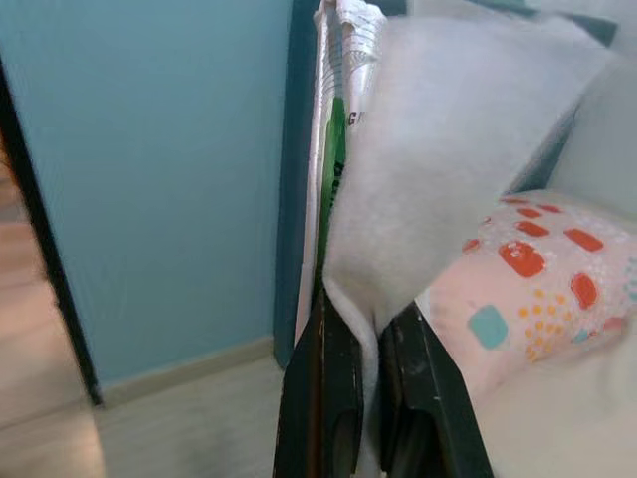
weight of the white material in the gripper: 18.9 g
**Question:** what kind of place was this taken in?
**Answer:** indoors, in a room with a blue wall and pale floor

**Question:** distance camera the spot at pixel 258,169
I need it in cm. Format: JSON
**Answer:** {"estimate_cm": 83.2}

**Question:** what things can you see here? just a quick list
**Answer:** white soft material, dark gripper, white and green packaging, pink patterned item, blue wall, pale floor

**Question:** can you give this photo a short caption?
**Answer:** A dark gripper holds a piece of soft white material in a room with a blue wall.

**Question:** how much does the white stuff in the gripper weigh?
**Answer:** 18.9 g

**Question:** I want to know how far the spot at pixel 200,424 is from the camera. I need it in cm. Format: JSON
**Answer:** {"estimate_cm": 95.9}

**Question:** Find how much deeper the spot at pixel 593,266 is than the wrapper seen at 333,119 in this image. I need it in cm. Format: JSON
**Answer:** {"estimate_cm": 51.8}

**Question:** Distance between the spot at pixel 342,328 and the wrapper seen at 333,119 please
I need it in cm. Format: JSON
**Answer:** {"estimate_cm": 6.9}

